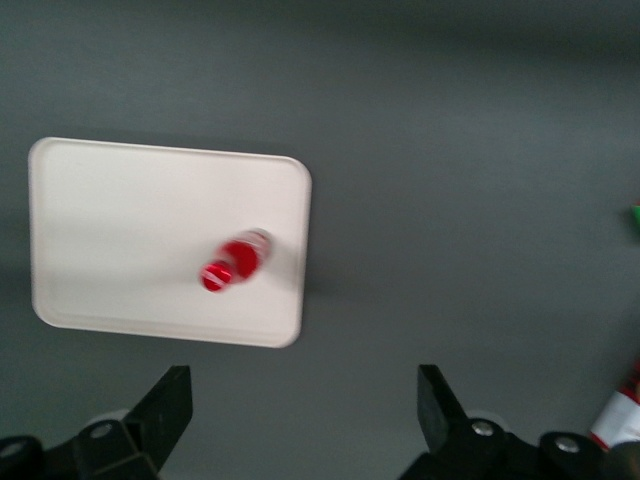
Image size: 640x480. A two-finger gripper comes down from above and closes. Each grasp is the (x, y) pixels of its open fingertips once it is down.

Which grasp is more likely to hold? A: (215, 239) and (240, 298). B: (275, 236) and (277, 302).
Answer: A

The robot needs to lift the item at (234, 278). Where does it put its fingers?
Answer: [[223, 239], [237, 296]]

